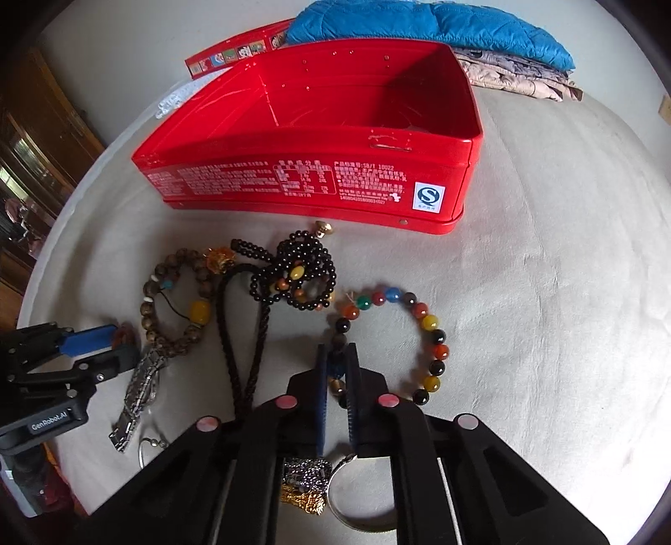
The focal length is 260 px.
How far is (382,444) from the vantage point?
63 mm

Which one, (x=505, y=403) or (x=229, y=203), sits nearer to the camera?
(x=505, y=403)

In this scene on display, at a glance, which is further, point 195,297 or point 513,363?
point 195,297

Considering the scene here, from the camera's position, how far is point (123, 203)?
234mm

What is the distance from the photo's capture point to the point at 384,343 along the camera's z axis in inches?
4.86

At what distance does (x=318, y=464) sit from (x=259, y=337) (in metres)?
0.072

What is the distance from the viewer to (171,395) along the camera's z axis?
0.127 metres

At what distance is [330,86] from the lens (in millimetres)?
257

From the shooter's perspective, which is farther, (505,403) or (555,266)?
(555,266)

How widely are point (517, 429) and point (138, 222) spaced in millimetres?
347

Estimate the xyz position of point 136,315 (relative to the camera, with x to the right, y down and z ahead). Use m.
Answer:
(-0.155, 0.023, 0.157)

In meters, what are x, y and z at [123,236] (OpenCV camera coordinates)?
(-0.227, -0.052, 0.203)

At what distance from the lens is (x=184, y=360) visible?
0.446ft

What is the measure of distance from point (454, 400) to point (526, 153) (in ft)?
0.724

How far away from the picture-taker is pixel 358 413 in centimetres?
7.3

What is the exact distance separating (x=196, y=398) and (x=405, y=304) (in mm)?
130

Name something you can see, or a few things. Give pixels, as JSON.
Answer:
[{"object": "black bead necklace", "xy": [302, 268]}, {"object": "multicoloured bead bracelet", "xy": [427, 323]}, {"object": "braided black cord", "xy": [248, 335]}, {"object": "silver ring", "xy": [360, 499]}, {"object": "red lid", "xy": [235, 50]}]

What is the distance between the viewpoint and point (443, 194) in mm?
115
